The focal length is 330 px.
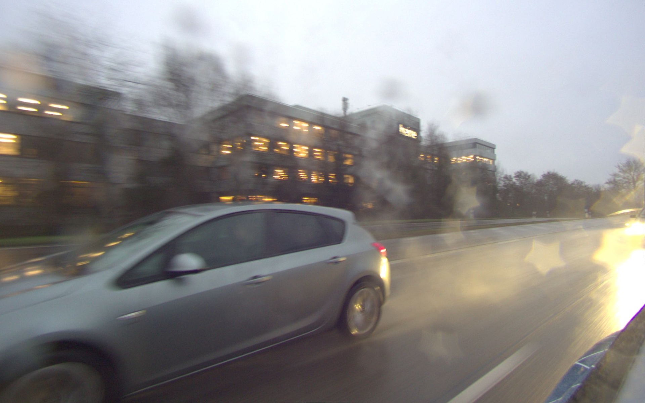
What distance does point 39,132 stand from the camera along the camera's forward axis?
15199 mm

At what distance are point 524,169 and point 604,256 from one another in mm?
80523

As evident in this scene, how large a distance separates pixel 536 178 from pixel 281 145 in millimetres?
74910

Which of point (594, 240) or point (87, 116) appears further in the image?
point (87, 116)

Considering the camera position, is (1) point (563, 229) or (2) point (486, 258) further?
(1) point (563, 229)

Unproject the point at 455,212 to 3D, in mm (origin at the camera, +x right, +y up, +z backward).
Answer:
(19234, -1990, -46606)

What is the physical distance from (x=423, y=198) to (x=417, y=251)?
3329cm

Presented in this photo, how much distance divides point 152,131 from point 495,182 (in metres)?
55.1

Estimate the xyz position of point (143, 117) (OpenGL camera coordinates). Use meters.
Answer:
(-10.95, 4.87, -20.97)

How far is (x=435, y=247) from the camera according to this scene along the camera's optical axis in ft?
35.7

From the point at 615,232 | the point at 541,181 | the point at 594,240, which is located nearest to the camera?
the point at 594,240

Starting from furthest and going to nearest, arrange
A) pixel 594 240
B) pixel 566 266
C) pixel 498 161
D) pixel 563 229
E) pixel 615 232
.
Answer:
pixel 498 161 → pixel 563 229 → pixel 615 232 → pixel 594 240 → pixel 566 266

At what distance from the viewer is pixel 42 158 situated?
1525 cm

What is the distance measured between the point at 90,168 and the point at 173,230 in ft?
59.5

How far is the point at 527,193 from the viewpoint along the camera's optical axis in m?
67.8

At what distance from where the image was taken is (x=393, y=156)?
36229 mm

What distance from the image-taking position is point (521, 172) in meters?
79.0

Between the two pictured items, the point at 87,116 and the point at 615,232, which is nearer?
the point at 615,232

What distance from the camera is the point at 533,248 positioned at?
421 inches

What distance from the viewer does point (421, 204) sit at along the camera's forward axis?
42.7 m

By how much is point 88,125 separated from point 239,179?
964cm

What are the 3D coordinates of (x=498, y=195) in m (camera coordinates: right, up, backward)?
(31.11, 0.33, -57.65)

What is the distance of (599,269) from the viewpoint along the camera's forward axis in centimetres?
744
